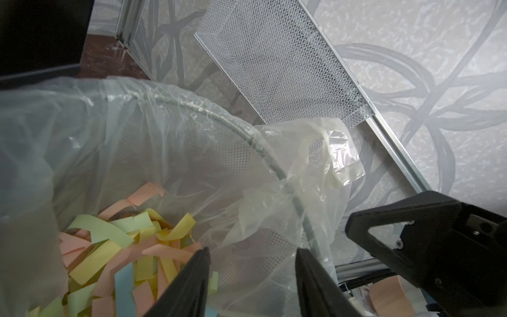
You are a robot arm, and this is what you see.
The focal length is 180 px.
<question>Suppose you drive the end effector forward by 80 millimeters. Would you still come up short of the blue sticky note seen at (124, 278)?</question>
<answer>No.</answer>
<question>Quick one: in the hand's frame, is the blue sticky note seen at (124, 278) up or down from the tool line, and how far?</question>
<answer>Down by 13.0 centimeters.</answer>
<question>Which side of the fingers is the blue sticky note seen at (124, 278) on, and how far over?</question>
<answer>Left by 15.5 centimeters.</answer>
